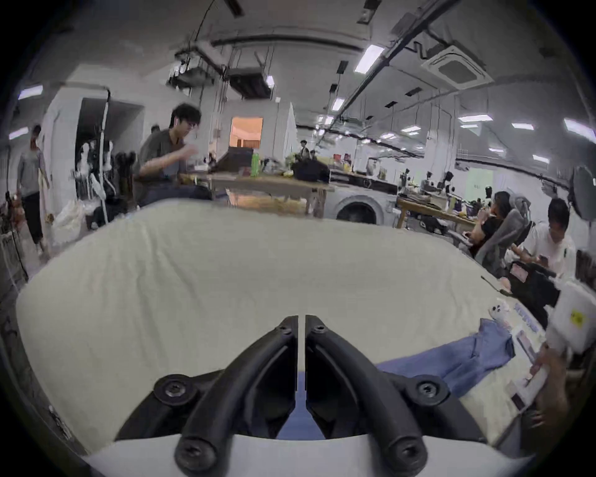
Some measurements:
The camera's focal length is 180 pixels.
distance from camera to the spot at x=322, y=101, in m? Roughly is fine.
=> 6.11 m
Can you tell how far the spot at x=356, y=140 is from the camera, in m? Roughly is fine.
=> 6.89 m
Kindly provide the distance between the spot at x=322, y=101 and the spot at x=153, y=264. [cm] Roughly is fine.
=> 846 cm
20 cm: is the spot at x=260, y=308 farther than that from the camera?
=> yes
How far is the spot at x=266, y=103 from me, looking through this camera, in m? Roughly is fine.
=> 4.71 m
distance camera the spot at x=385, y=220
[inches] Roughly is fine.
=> 53 in
